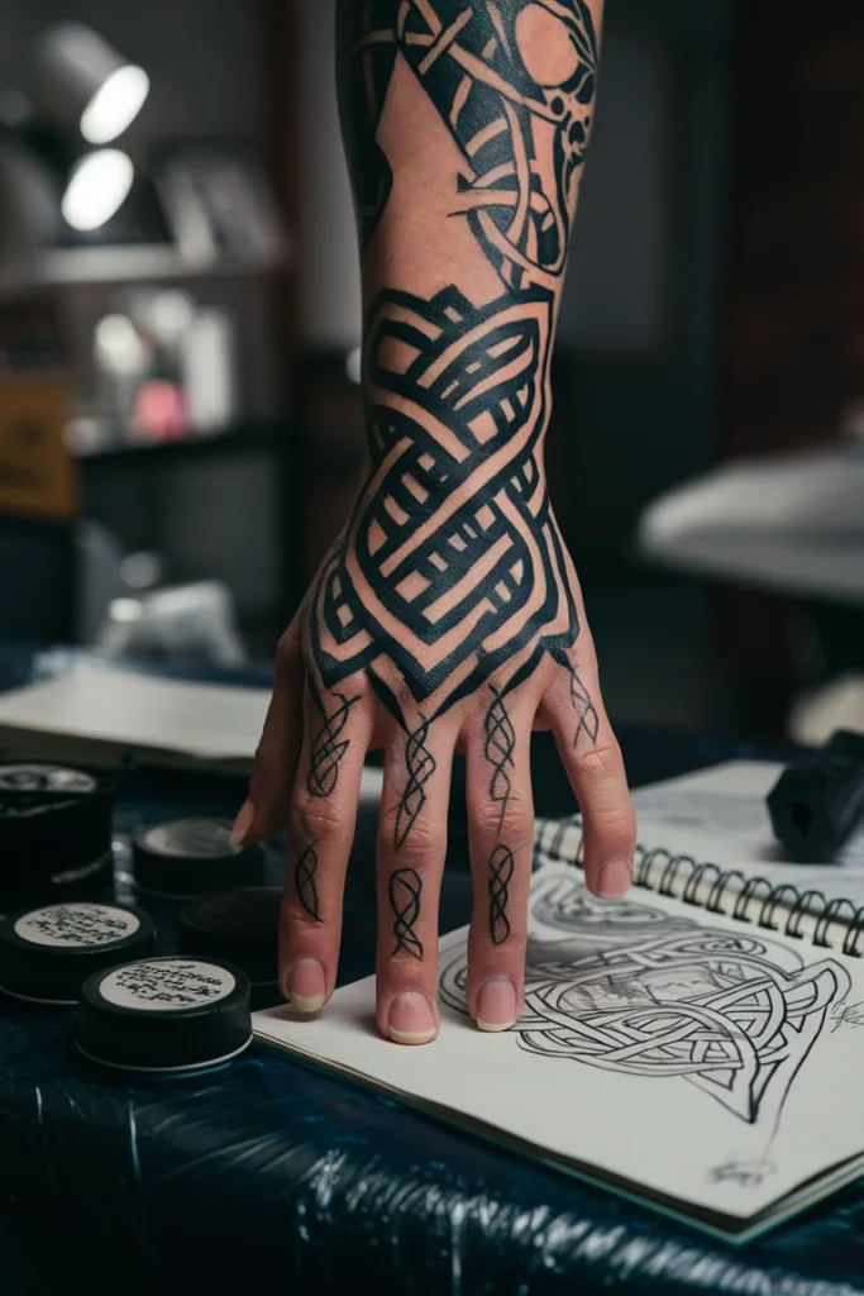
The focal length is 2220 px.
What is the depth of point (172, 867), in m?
1.014
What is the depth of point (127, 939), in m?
0.900
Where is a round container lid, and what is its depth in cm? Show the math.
Pixel: (165, 1014)
Edges: (77, 1021), (249, 1008)
Apparent span = √((249 - 77)² + (1021 - 1008)²) = 172 px
Actual span ≈ 6.5 cm
Depth = focal length × actual span / apparent span = 2220 × 6.5 / 172 = 83.9 cm
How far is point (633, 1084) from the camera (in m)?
0.822
